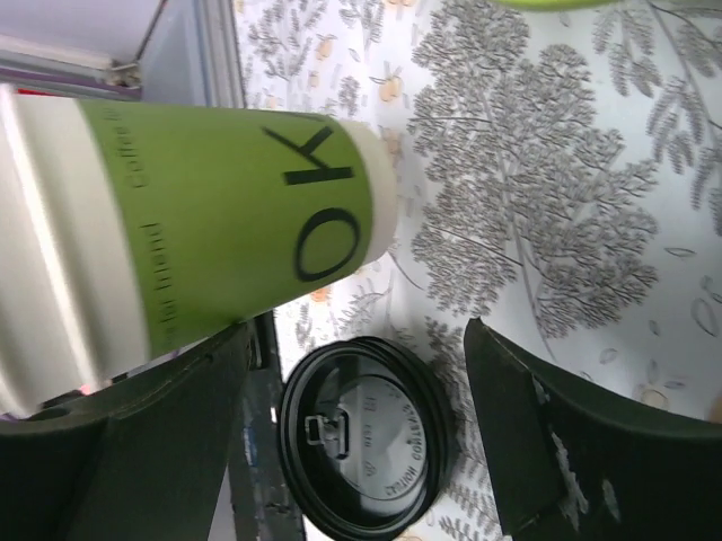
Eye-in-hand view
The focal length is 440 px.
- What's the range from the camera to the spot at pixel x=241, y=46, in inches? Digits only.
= 13.8
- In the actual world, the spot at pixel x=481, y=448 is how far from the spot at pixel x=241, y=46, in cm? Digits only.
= 33.6
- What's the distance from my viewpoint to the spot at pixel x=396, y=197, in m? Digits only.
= 0.169
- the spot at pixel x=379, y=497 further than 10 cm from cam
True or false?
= True
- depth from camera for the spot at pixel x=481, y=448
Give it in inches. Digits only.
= 7.8
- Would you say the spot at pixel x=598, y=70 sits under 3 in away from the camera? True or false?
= False
